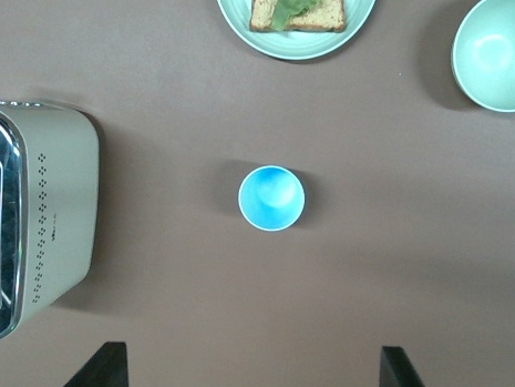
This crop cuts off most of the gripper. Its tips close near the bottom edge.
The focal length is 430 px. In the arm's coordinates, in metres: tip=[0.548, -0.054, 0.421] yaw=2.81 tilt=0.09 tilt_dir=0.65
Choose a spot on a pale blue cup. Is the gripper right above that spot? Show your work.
Pale blue cup: pixel (271, 193)
Where the gripper would land: (289, 202)
Error right in the picture ~ -0.023 m
Error up in the picture ~ 0.012 m
Picture right, in the arm's axes = (cos(yaw), sin(yaw)) = (cos(2.81), sin(2.81)) = (-0.946, 0.326)
Picture up, in the arm's axes = (-sin(yaw), cos(yaw)) = (-0.326, -0.946)
Move = error right * picture right + error up * picture up = -0.023 * (-0.946, 0.326) + 0.012 * (-0.326, -0.946) = (0.018, -0.019) m
New position = tip + move = (0.548, -0.054) + (0.018, -0.019) = (0.566, -0.073) m
Distance to move = sqrt(0.018**2 + (-0.019)**2) = 0.026 m
Lined up (within 0.02 m)? 0.026 >= 0.02, so no
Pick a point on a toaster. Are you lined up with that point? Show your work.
Toaster: pixel (10, 165)
Where the gripper would land: (289, 202)
Error right in the picture ~ -0.260 m
Error up in the picture ~ 0.067 m
Picture right, in the arm's axes = (cos(yaw), sin(yaw)) = (cos(2.81), sin(2.81)) = (-0.946, 0.326)
Picture up, in the arm's axes = (-sin(yaw), cos(yaw)) = (-0.326, -0.946)
Move = error right * picture right + error up * picture up = -0.260 * (-0.946, 0.326) + 0.067 * (-0.326, -0.946) = (0.224, -0.148) m
New position = tip + move = (0.548, -0.054) + (0.224, -0.148) = (0.772, -0.202) m
Distance to move = sqrt(0.224**2 + (-0.148)**2) = 0.268 m
Lined up (within 0.02 m)? 0.268 >= 0.02, so no
